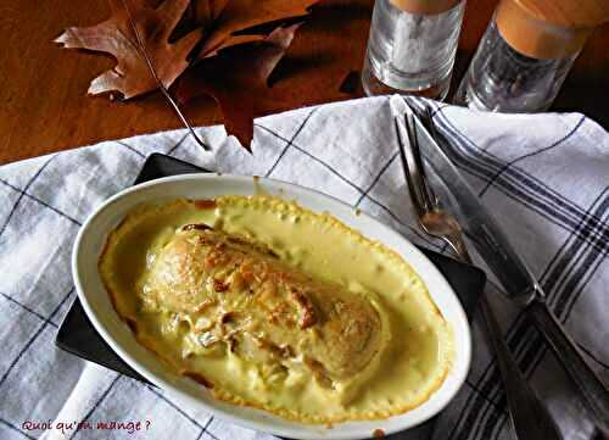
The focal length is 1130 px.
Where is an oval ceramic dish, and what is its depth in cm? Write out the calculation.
Position in the image: (200, 394)
Edges: (76, 248), (467, 365)
Size in pixels = sqrt((467 - 76)^2 + (365 - 248)^2) = 408 px
Real size: about 19.7 cm
Depth = focal length * real size / size in pixels = 1130 * 19.7 / 408 = 54.6 cm
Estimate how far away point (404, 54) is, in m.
0.665
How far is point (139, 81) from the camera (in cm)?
66.6
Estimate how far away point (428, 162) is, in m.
0.635
